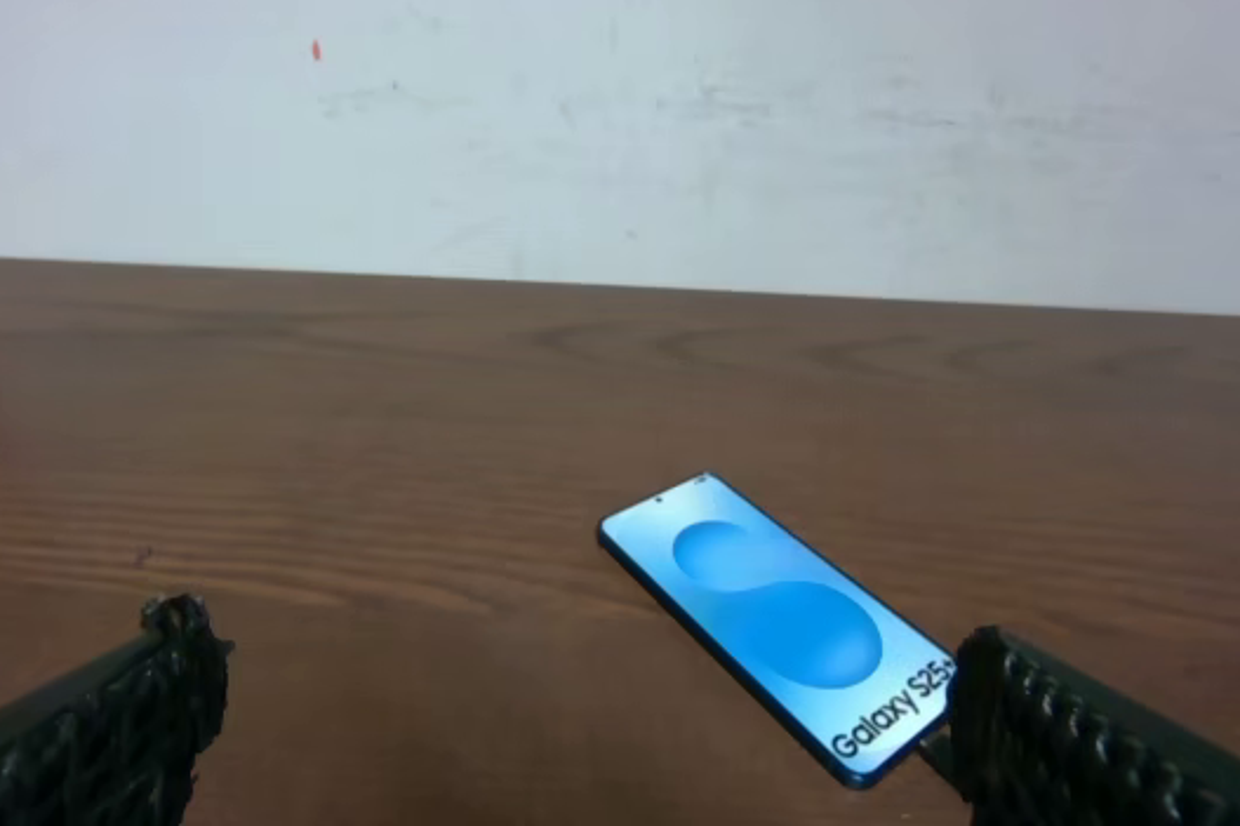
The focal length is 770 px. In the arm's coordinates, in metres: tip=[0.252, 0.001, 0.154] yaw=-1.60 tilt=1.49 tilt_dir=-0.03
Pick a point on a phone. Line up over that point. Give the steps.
Phone: pixel (845, 671)
Going straight down, the gripper lands: below the picture
Gap right in the picture ≈ 0.106 m
Gap up in the picture ≈ 0.132 m
Picture right, in the arm's axes = (cos(yaw), sin(yaw)) = (cos(-1.60), sin(-1.60)) = (-0.029, -1.000)
Picture up, in the arm's axes = (-sin(yaw), cos(yaw)) = (1.000, -0.029)
Move = gap right × picture right + gap up × picture up = 0.106 × (-0.029, -1.000) + 0.132 × (1.000, -0.029) = (0.129, -0.110) m
Goal = tip + move = (0.252, 0.001) + (0.129, -0.110) = (0.381, -0.109) m
Length of the move = √(0.129² + (-0.110)²) = 0.170 m
Lined up before moving (within 0.02 m)? 0.170 ≥ 0.02, so no
